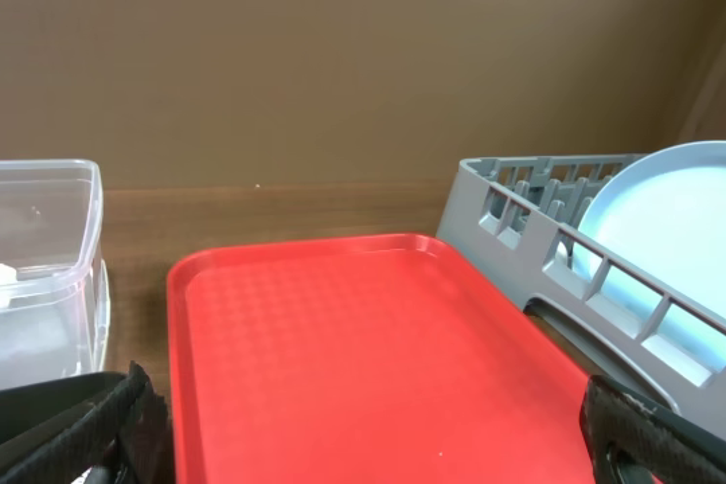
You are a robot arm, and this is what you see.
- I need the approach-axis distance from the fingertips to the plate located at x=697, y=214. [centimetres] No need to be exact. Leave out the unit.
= 30
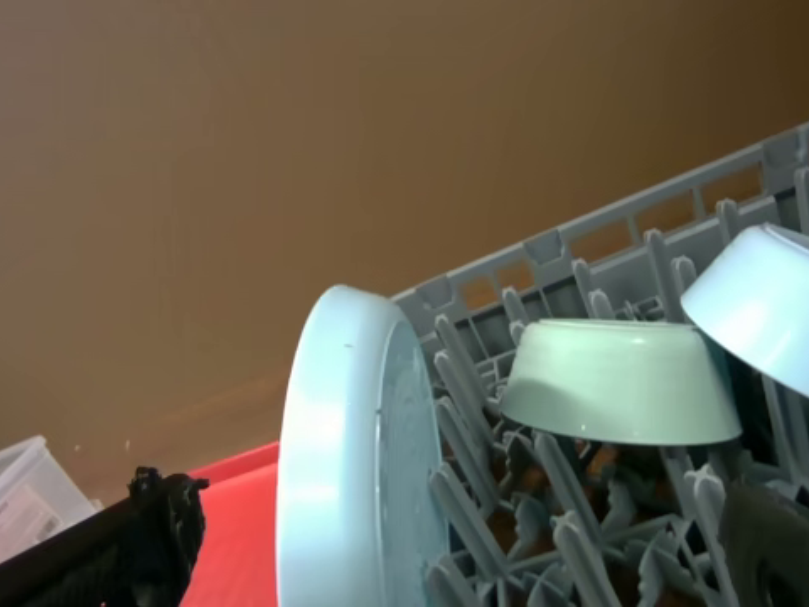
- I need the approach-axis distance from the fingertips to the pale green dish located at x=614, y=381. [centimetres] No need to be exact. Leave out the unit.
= 13
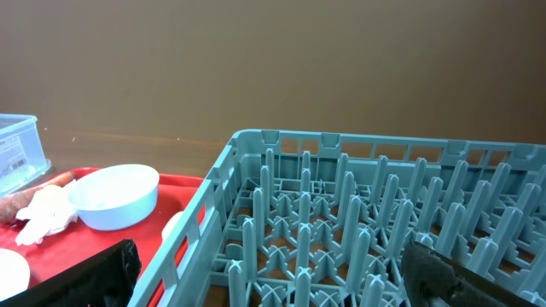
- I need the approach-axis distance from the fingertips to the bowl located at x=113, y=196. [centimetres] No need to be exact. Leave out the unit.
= 28
